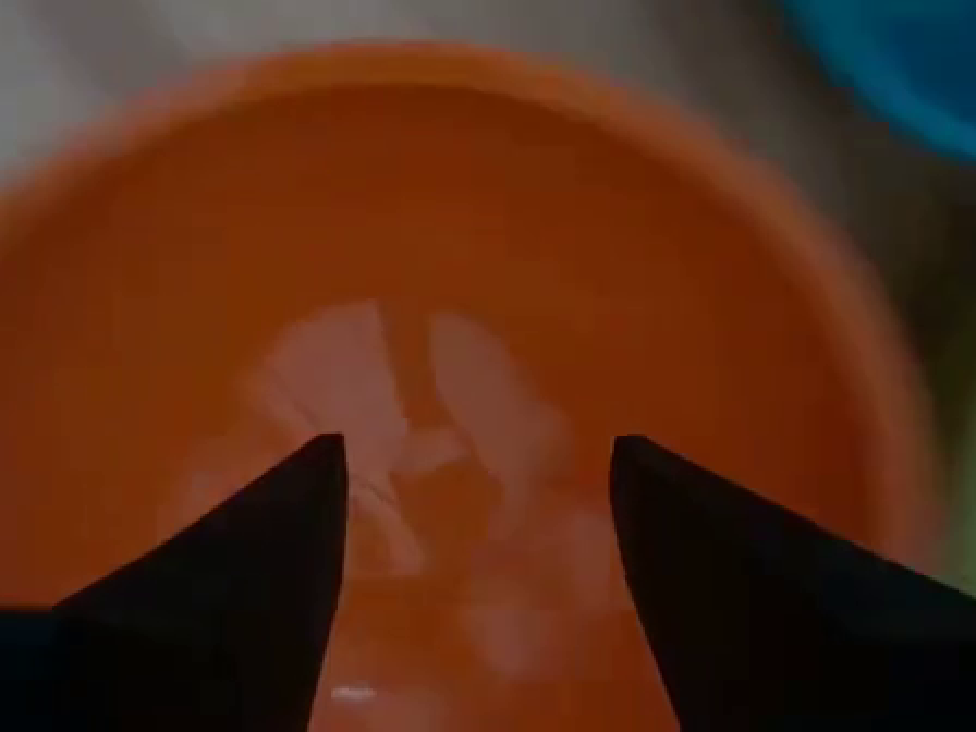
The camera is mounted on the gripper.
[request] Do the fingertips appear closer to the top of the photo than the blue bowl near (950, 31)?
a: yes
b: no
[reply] b: no
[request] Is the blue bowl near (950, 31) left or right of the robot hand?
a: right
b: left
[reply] a: right
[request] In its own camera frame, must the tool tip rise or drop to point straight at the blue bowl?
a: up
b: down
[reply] a: up
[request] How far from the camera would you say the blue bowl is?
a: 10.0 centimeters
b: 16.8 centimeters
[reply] b: 16.8 centimeters
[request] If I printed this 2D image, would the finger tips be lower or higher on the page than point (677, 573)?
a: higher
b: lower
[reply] a: higher
